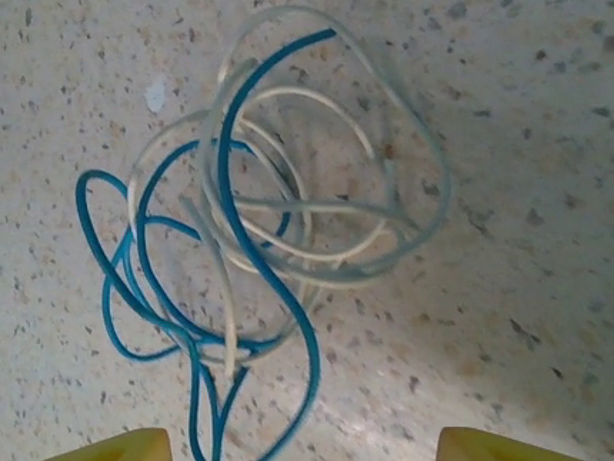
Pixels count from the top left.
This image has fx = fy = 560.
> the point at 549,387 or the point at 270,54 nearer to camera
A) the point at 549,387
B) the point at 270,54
A) the point at 549,387
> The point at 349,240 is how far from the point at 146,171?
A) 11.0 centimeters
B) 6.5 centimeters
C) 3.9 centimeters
B) 6.5 centimeters
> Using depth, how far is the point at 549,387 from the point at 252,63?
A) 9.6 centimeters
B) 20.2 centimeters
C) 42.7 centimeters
A) 9.6 centimeters
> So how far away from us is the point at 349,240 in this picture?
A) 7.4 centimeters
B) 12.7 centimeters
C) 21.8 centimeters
B) 12.7 centimeters
